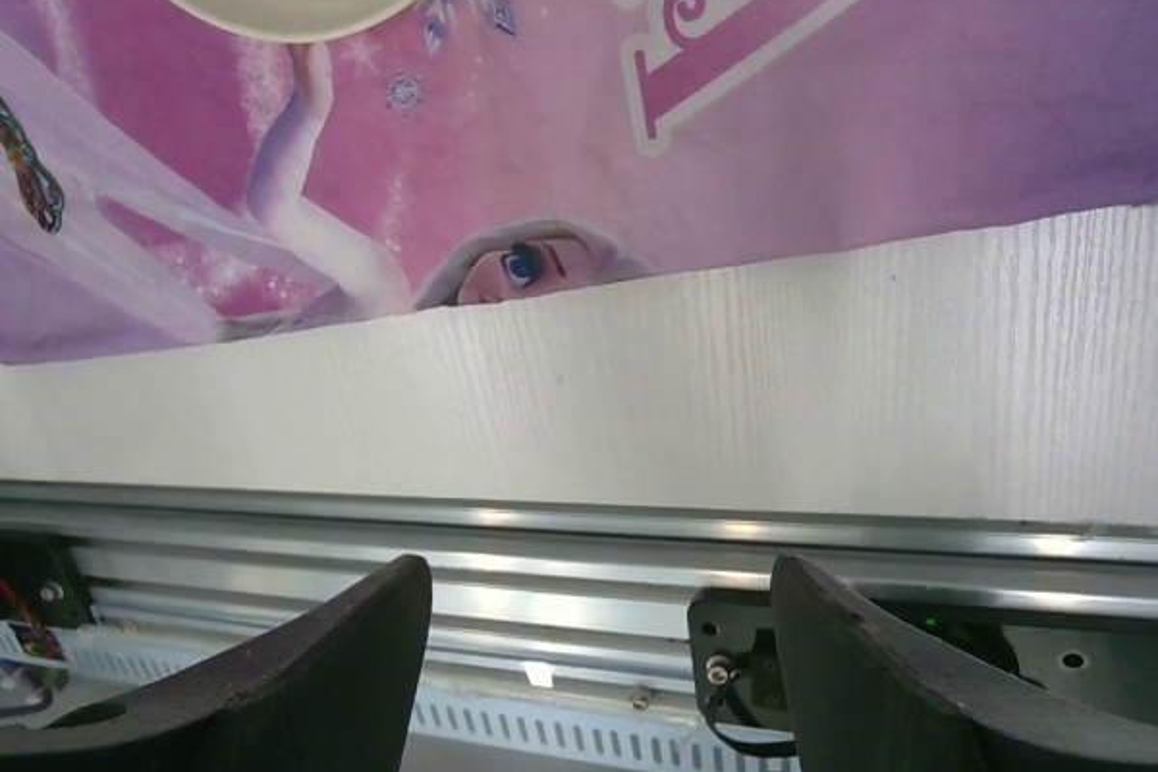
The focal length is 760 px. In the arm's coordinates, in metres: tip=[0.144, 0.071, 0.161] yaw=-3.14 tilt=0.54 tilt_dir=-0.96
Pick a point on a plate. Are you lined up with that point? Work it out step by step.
Plate: at (290, 16)
Going straight down, the gripper lands at: (737, 346)
Gap right in the picture: about -0.161 m
Gap up in the picture: about 0.108 m
Picture right, in the arm's axes = (cos(yaw), sin(yaw)) = (cos(-3.14), sin(-3.14)) = (-1.000, -0.002)
Picture up, in the arm's axes = (-sin(yaw), cos(yaw)) = (0.002, -1.000)
Move = gap right * picture right + gap up * picture up = -0.161 * (-1.000, -0.002) + 0.108 * (0.002, -1.000) = (0.161, -0.108) m
Target = tip + move = (0.144, 0.071) + (0.161, -0.108) = (0.305, -0.037) m
Length of the move = sqrt(0.161^2 + (-0.108)^2) = 0.194 m
Lined up (within 0.02 m)? 0.194 >= 0.02, so no
